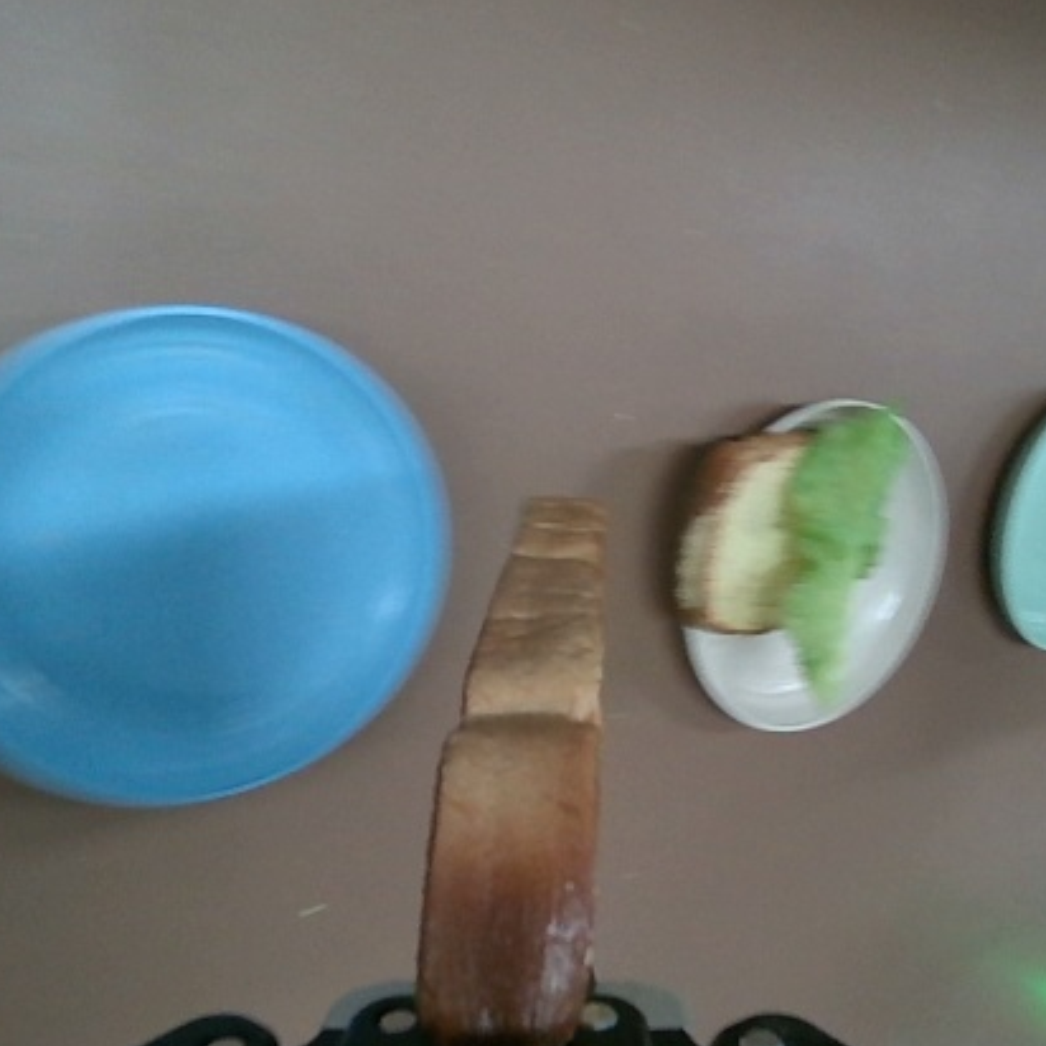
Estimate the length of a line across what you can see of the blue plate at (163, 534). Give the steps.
Physical size ≈ 19.6 cm
Edge pixels: (163, 308), (163, 803)
Size in the image = 803 - 308 = 495 px
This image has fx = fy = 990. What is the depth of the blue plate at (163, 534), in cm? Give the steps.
Depth = focal length · physical size / size in the image = 990 · 19.6 / 495 = 39.2 cm
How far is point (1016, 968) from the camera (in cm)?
88.6
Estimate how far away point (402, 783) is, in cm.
48.7
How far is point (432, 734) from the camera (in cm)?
48.9
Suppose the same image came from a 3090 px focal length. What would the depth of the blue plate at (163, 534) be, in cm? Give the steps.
Depth = focal length · physical size / size in the image = 3090 · 19.6 / 495 = 122.4 cm
